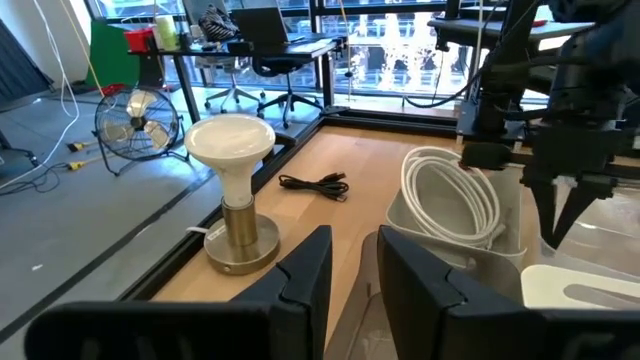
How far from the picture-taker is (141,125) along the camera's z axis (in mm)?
2387

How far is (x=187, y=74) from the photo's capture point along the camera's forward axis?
272.3 centimetres

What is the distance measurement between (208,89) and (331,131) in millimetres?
3359

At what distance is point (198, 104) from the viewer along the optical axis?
348.4 cm

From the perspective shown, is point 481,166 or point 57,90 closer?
point 481,166

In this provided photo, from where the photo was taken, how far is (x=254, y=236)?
16.44 inches

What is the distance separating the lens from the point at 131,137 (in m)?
2.383

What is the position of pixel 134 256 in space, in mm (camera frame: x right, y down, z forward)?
(-990, 385, 1687)

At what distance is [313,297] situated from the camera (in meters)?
0.062

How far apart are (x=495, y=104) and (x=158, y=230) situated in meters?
1.836

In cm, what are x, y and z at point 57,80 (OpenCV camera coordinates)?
(-326.5, -126.3, 393.6)

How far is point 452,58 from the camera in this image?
3.090 meters

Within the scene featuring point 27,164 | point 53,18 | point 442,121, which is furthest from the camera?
point 53,18

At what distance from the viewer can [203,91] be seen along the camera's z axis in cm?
367.6

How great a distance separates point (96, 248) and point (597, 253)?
2.107m

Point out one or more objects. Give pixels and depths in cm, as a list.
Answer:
- lamp [232,190]: 36.7 cm

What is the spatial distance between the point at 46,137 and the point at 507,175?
3.910m

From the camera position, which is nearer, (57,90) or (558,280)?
(558,280)
